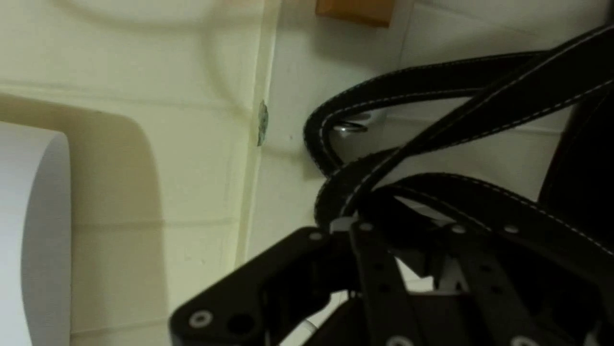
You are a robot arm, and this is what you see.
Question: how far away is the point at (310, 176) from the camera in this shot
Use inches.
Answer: 9.5 in

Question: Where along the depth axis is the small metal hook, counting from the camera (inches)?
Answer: 9.4 in

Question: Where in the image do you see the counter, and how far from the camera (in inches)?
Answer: I don't see any counter in this image.

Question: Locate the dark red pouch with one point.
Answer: No dark red pouch in view, so I can't say.

